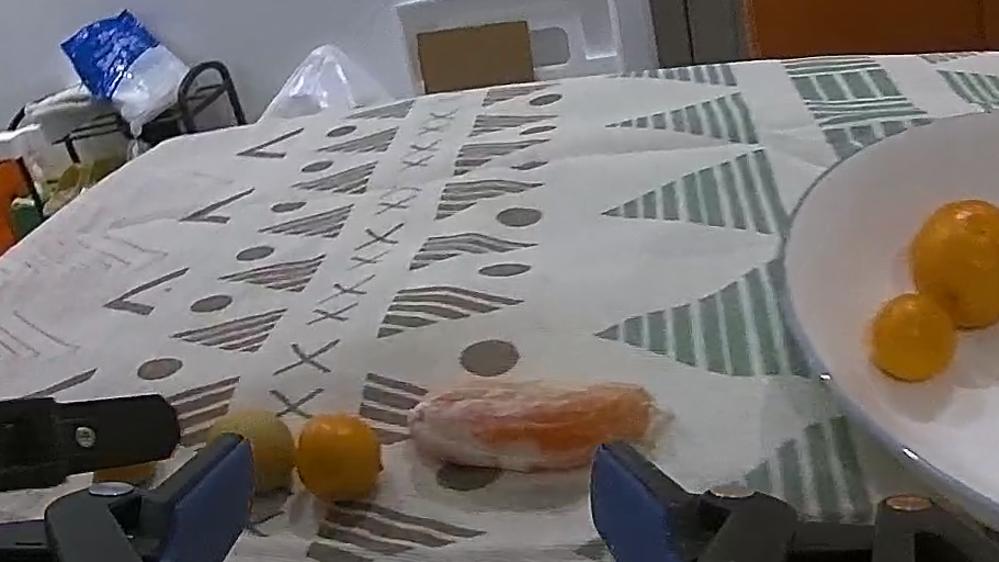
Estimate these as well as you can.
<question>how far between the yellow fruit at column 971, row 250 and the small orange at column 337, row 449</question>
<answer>That's roughly 19 cm.</answer>
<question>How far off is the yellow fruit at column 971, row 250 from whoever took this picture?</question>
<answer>I'd say 20 cm.</answer>
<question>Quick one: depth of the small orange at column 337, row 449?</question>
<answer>The camera is 22 cm from the small orange at column 337, row 449.</answer>
